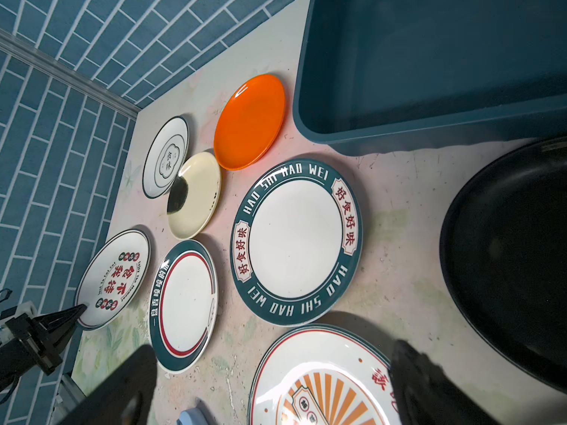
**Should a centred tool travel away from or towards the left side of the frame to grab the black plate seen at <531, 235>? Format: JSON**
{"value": "away from"}

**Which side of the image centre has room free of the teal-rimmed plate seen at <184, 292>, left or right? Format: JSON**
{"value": "right"}

